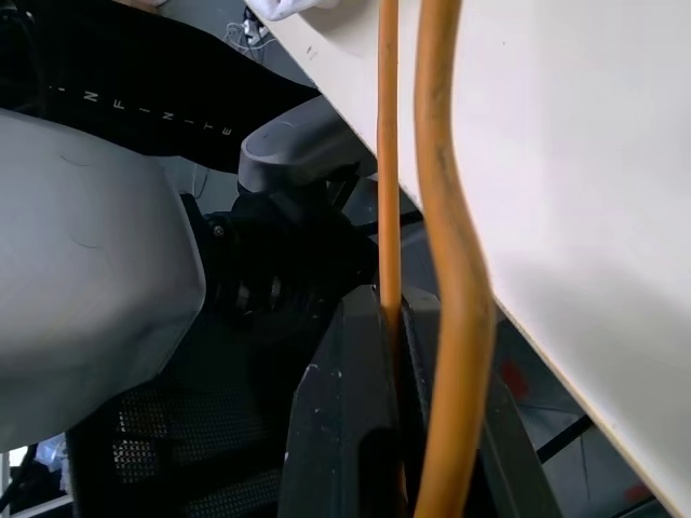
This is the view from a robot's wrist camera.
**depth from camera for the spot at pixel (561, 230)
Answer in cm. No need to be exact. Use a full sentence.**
The spot at pixel (561, 230) lies at roughly 13 centimetres from the camera.

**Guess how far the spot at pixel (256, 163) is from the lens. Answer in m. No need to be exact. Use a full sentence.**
The estimated depth of the spot at pixel (256, 163) from the camera is 0.44 metres.

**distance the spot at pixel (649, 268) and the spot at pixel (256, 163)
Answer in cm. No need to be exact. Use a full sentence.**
Measured point to point, the spot at pixel (649, 268) and the spot at pixel (256, 163) are 38 centimetres apart.

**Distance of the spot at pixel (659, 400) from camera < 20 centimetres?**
Yes

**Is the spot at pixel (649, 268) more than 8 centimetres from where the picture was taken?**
Yes

